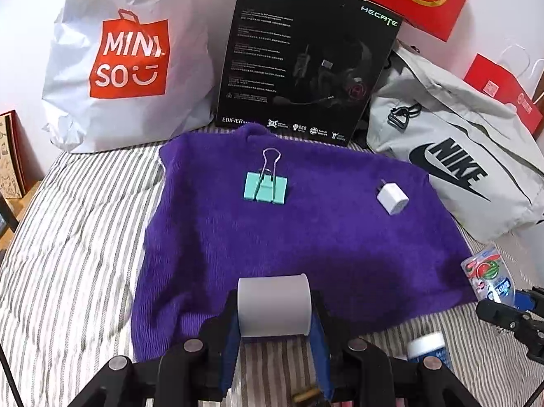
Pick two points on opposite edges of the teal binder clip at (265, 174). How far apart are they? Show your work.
Physical size ≈ 4.0 cm
Opposite edges: (247, 172), (287, 178)
Apparent size = sqrt((287 - 247)^2 + (178 - 172)^2) = 40 px
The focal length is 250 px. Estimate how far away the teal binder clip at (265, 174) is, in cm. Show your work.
Distance = focal length * physical size / apparent size = 250 * 4.0 / 40 = 25.0 cm
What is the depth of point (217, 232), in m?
0.221
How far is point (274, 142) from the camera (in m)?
0.276
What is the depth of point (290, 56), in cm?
25.7
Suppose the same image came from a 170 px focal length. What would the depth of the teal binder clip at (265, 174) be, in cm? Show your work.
Distance = focal length * physical size / apparent size = 170 * 4.0 / 40 = 17.0 cm
